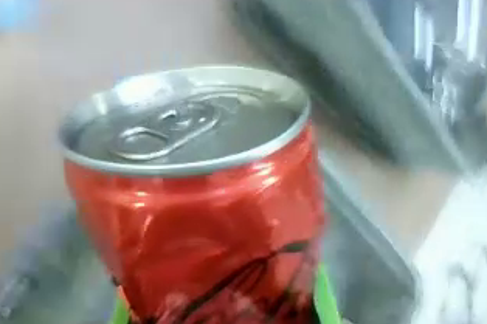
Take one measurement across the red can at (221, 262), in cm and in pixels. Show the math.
Physical size ≈ 4.7 cm
Endpoints: (114, 278), (318, 248)
Size in pixels = √((318 − 114)² + (278 − 248)²) = 206 px
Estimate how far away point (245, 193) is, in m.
0.11
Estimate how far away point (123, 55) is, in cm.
36.1
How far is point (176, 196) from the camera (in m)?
0.11
